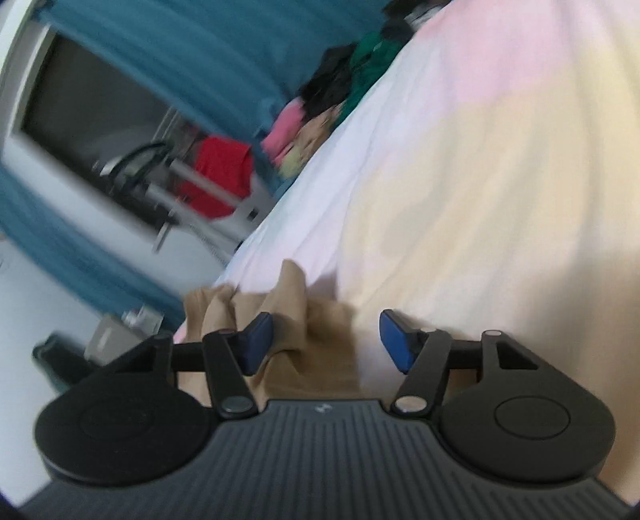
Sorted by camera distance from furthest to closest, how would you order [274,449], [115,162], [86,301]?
[86,301]
[115,162]
[274,449]

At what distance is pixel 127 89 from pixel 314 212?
5.424ft

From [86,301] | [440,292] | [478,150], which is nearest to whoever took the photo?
[440,292]

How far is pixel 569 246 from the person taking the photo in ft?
0.288

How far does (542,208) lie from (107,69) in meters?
1.950

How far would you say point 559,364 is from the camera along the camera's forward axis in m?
0.072

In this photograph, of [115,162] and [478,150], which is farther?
[115,162]

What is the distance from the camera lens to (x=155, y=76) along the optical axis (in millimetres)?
1009

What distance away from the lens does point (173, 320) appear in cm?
165.5

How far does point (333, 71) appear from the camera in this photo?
0.945m

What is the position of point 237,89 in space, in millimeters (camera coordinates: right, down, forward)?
(-385, -699, 1135)

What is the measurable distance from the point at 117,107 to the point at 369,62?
1420 millimetres

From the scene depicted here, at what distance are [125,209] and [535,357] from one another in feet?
6.223

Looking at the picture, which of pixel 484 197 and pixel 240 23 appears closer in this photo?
pixel 484 197

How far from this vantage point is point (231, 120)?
1.186 metres

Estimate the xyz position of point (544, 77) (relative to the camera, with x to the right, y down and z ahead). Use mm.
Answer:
(138, -107, 125)

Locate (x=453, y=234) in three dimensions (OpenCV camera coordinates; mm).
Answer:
(66, -7, 144)

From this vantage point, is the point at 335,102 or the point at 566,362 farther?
the point at 335,102

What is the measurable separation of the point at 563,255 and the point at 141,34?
160.7 centimetres

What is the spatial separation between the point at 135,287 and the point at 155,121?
1.022m

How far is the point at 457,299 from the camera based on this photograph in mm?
123

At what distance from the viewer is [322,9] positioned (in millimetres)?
1011

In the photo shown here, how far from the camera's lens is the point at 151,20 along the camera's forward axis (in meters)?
0.883
